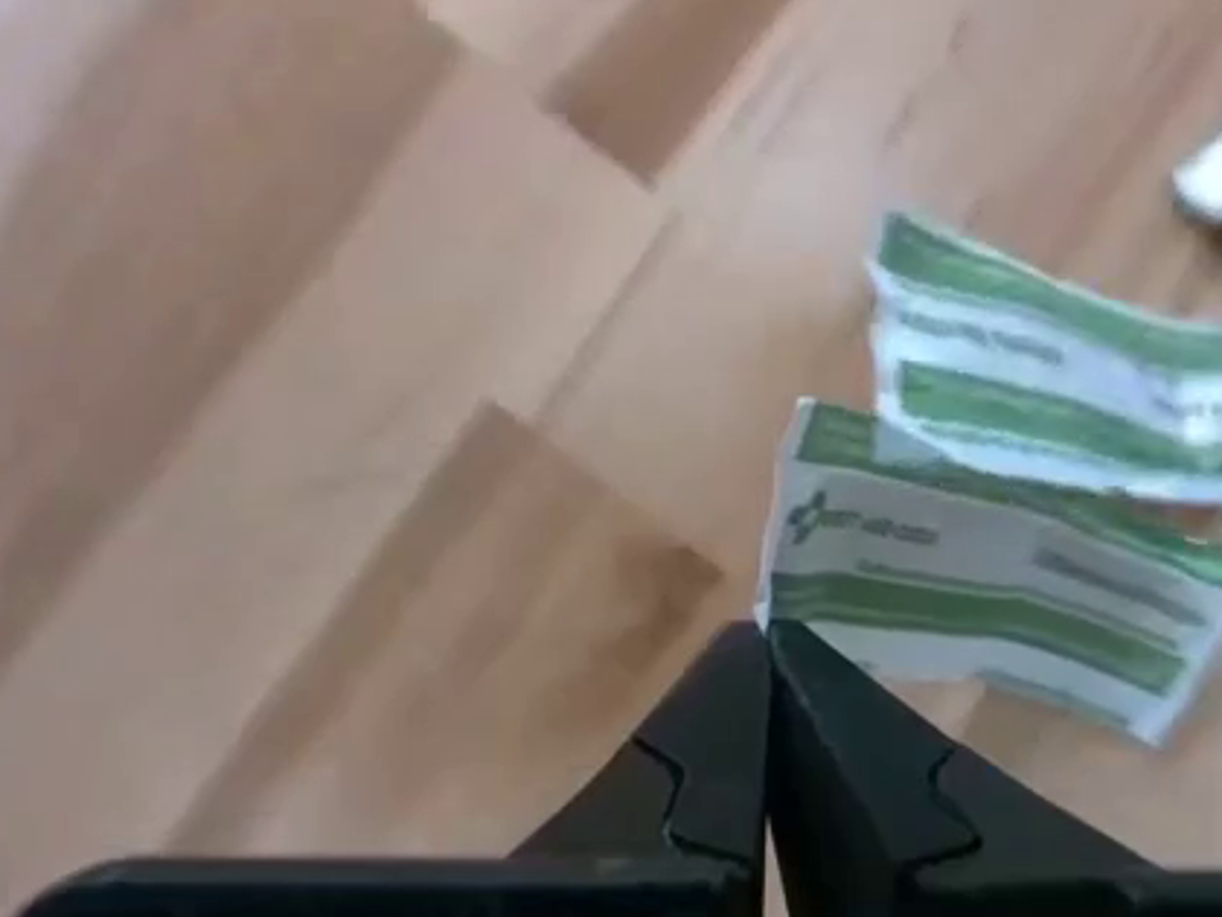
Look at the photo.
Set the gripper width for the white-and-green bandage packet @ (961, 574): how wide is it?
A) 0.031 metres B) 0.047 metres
A) 0.031 metres
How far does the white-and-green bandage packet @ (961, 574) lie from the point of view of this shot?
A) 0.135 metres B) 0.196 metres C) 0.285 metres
A) 0.135 metres
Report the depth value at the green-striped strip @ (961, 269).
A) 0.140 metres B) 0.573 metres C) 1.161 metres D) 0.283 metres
A) 0.140 metres
